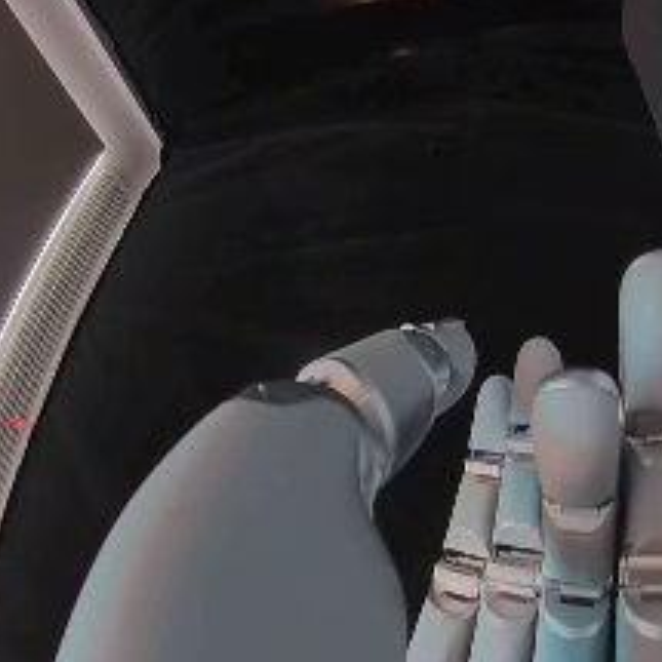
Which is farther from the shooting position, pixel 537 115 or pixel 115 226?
pixel 115 226

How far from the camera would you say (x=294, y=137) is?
137.5 cm

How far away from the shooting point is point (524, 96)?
1033 mm

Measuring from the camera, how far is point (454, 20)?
1.127 m

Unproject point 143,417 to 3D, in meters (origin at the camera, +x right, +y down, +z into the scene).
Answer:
(-0.494, 0.158, 1.034)

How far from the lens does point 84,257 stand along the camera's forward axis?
1522 millimetres

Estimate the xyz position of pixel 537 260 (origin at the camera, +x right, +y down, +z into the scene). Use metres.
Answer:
(0.400, -0.129, 0.775)

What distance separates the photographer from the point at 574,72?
40.08 inches

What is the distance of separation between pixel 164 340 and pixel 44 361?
0.588 metres

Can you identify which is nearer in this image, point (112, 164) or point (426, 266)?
point (426, 266)

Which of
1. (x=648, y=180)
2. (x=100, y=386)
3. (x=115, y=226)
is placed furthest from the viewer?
(x=115, y=226)

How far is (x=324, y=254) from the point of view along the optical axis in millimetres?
1028

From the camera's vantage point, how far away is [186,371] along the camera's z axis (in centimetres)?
104.4

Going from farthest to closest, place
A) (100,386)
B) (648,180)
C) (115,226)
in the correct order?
(115,226) > (100,386) > (648,180)

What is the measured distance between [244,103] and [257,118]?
17.4 centimetres

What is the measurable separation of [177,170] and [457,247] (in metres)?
1.279

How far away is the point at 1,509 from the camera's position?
112.0 centimetres

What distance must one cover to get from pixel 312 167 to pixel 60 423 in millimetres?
1012

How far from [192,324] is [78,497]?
1.631ft

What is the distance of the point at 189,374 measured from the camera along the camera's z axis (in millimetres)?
1033

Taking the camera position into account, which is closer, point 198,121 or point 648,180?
point 648,180

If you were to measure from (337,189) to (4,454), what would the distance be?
4.119 ft

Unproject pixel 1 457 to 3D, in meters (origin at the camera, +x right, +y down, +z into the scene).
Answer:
(-1.119, 0.255, 1.147)
